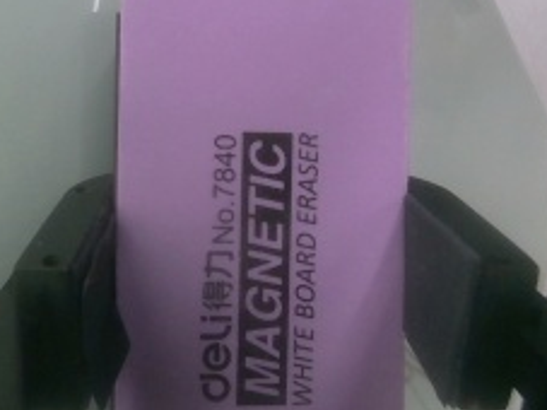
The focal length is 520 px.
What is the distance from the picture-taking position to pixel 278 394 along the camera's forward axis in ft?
0.258

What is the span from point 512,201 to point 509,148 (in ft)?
0.077

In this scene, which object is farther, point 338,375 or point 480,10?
point 480,10

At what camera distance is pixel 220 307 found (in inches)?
3.02

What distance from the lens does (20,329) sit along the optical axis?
0.063 metres

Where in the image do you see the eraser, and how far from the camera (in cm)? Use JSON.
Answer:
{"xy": [259, 218], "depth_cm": 7.8}

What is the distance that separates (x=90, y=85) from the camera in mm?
105

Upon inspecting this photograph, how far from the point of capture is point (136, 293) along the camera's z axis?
0.247ft

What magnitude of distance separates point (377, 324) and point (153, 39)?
5.5 centimetres

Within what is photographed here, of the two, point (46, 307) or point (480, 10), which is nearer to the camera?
point (46, 307)

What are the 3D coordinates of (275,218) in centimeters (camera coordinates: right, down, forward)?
(0.0, 0.2, 7.9)

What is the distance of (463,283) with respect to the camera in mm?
73

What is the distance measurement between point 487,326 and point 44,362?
58mm

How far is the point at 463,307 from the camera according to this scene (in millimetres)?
73

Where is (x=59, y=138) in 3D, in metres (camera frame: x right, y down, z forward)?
(-0.040, -0.012, 0.094)

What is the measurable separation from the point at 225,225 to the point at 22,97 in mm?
51

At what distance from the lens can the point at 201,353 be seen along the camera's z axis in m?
0.076

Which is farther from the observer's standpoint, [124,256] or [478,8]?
[478,8]
